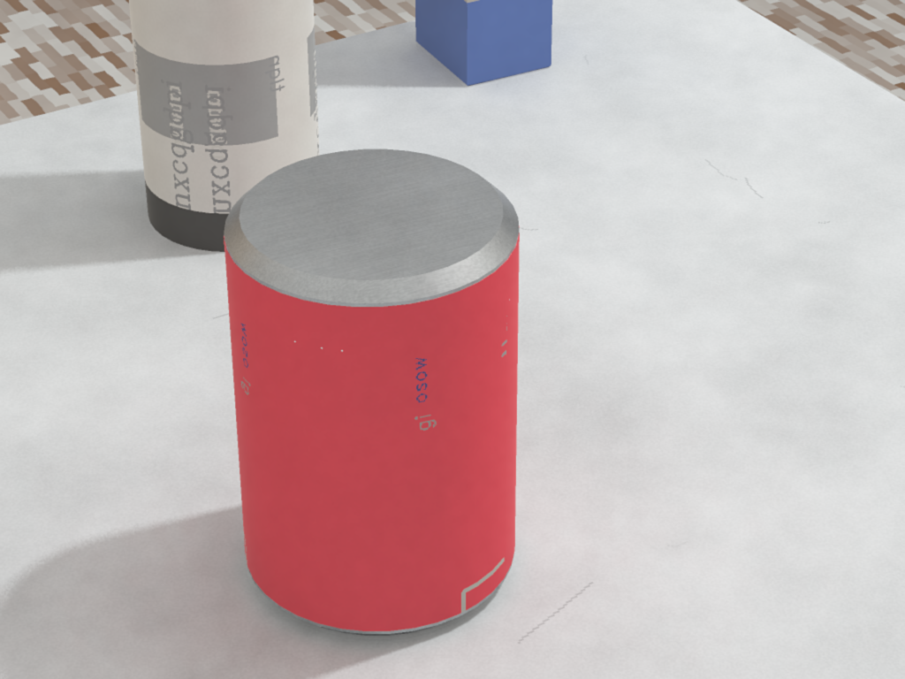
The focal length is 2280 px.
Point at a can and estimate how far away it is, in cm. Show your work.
Location: (376, 387)
Edges: (371, 149), (371, 635)
Apparent size = 635 − 149 = 486 px
True size ≈ 12.7 cm
Distance = focal length × true size / apparent size = 2280 × 12.7 / 486 = 59.6 cm
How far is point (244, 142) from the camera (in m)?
0.746
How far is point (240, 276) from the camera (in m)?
0.557
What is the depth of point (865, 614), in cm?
60.8
